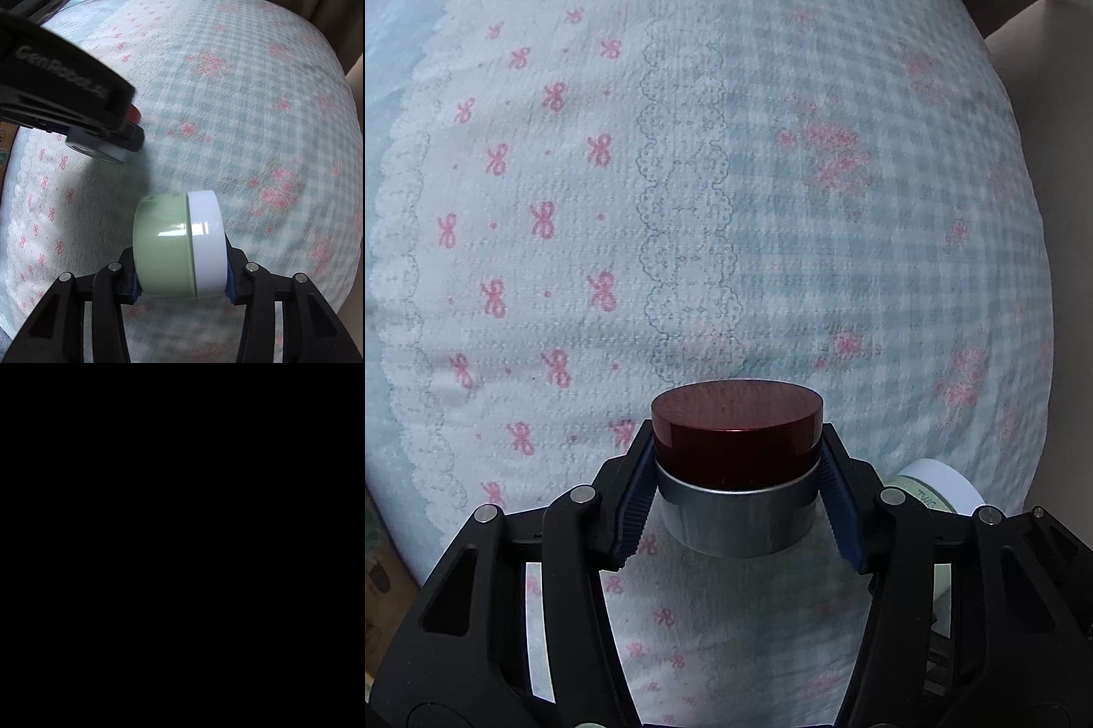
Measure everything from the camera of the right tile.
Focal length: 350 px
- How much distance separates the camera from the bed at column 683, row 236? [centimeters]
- roughly 13.1 centimetres
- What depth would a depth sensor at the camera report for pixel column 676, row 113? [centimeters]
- roughly 12.1 centimetres
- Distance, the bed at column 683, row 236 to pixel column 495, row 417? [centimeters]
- roughly 11.2 centimetres
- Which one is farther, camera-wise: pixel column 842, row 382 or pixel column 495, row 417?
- pixel column 842, row 382
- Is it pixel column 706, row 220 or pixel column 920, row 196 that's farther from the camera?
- pixel column 920, row 196
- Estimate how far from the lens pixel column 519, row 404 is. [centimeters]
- roughly 12.6 centimetres
